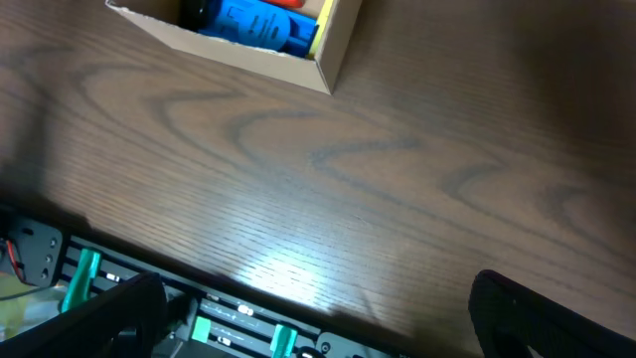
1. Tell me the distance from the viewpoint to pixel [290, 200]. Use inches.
13.6
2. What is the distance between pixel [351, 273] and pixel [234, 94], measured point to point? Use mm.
230
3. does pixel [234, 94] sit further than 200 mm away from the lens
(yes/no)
yes
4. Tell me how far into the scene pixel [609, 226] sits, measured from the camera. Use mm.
301
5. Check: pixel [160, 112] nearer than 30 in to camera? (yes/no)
yes
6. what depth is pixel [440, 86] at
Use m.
0.323
